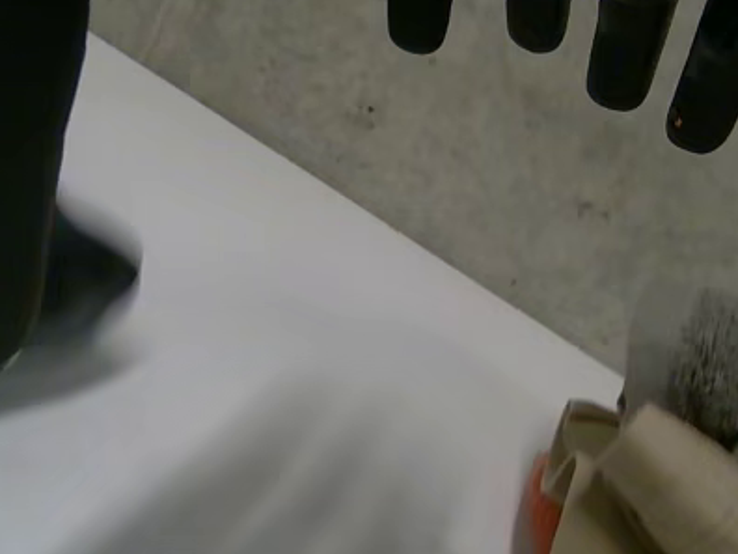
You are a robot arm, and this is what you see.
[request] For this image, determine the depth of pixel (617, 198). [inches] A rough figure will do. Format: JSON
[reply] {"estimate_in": 24}
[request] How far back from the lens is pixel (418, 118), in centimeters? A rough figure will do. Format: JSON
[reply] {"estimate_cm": 64}
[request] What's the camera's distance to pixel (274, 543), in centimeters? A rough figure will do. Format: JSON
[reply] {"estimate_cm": 24}
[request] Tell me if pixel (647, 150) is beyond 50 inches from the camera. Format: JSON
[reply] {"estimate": false}
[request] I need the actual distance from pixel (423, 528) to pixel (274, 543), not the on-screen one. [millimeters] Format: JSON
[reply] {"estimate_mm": 73}
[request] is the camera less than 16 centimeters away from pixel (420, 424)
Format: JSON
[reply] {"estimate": false}
